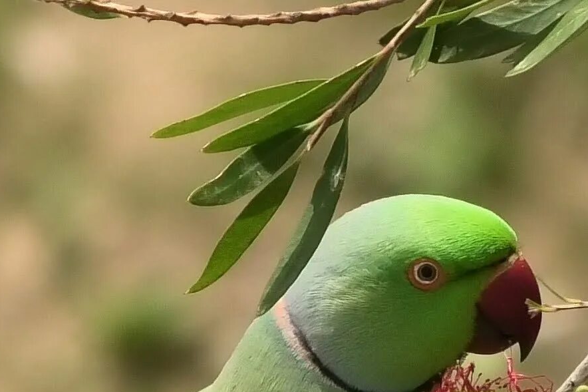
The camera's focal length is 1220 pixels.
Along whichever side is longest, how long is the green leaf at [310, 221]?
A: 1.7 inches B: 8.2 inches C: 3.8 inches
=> A
